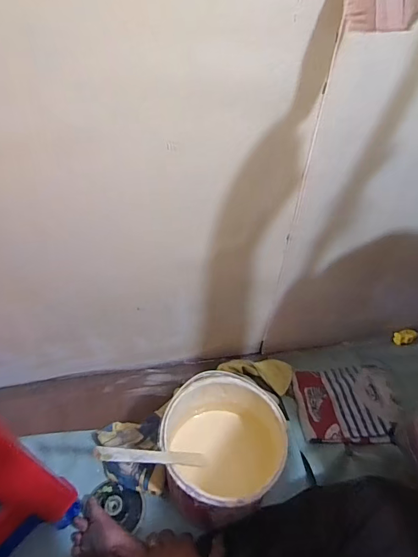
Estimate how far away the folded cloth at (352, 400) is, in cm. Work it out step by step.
Edges: (296, 405), (399, 405)
Physical span ≈ 21.0 cm
Apparent span = 399 - 296 = 103 px
Focal length ≈ 380 px
Distance from the camera = focal length · physical span / apparent span = 380 · 21.0 / 103 = 77.5 cm
